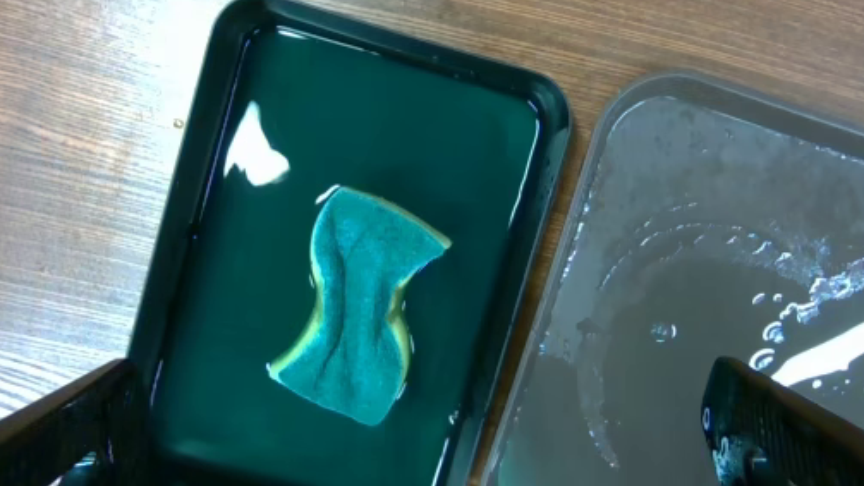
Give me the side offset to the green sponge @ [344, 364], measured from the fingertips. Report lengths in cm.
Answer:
4.4 to the left
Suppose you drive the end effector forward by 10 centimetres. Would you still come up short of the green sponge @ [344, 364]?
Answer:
Yes
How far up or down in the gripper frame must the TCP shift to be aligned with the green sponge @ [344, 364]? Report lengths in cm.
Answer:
14.0 down
